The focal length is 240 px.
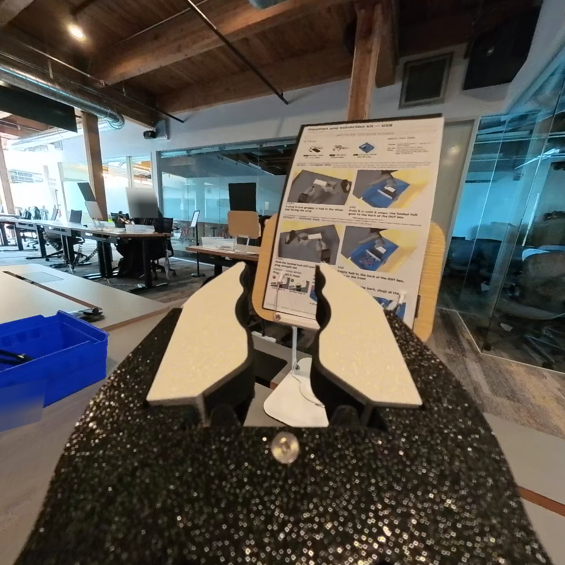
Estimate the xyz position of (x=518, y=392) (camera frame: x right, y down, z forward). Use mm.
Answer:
(1659, 777, 1668)

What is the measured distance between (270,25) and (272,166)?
76.88 inches

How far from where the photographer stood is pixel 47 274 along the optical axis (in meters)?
1.21

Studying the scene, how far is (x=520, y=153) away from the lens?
279.2cm

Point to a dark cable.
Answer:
[13,356]

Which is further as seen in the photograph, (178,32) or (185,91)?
(185,91)

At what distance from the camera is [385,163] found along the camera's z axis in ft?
1.50

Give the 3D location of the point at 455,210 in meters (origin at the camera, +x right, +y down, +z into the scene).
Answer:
(2.248, -0.936, 3.072)

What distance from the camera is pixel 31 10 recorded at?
2.99 meters

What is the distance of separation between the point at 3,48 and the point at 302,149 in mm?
5531

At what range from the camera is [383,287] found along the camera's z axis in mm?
424

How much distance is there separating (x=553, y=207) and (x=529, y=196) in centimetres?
31.8

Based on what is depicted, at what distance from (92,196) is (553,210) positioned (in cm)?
560.4

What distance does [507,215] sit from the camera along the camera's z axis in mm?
2920

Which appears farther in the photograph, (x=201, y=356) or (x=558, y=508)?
(x=558, y=508)

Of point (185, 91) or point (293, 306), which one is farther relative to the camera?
point (185, 91)

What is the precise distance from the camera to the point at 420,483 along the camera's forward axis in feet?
0.15

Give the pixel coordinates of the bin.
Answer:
(61,351)

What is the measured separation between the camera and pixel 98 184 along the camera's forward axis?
454.1 centimetres
